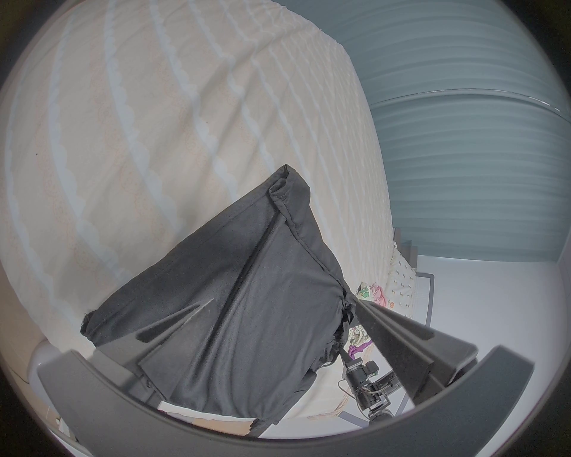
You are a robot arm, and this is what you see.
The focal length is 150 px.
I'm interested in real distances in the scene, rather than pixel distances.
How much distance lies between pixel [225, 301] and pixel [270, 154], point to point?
214 millimeters
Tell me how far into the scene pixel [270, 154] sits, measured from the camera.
219 millimeters
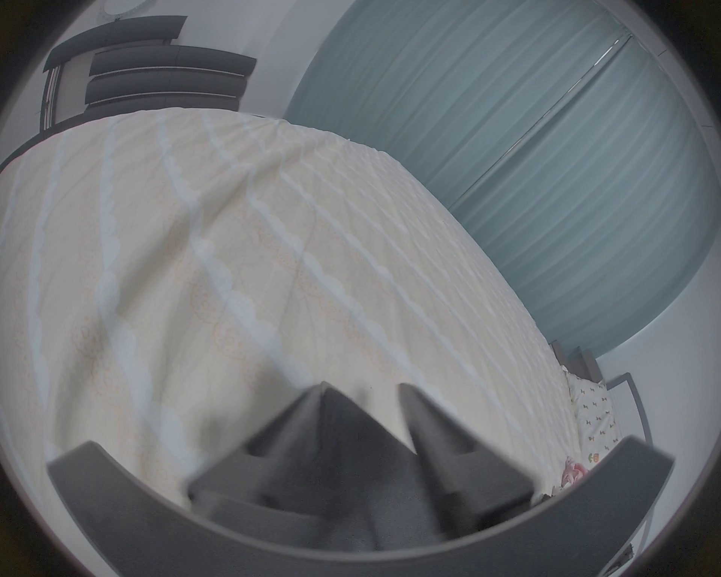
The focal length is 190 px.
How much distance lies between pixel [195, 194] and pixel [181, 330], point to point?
124 millimeters
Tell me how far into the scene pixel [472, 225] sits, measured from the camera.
1103 millimeters
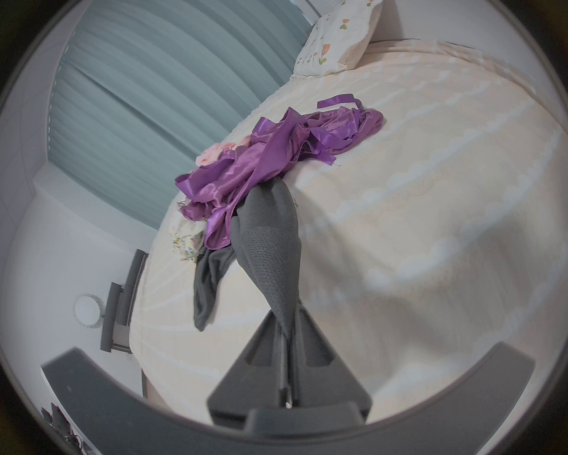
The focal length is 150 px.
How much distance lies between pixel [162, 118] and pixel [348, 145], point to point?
1760 millimeters
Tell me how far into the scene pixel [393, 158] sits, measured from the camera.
137 millimeters
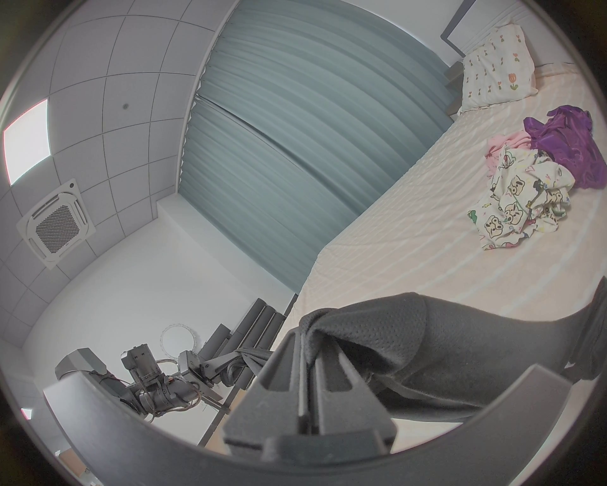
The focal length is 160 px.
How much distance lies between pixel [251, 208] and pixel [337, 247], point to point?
1395 millimeters
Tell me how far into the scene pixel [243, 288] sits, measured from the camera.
2415 millimeters
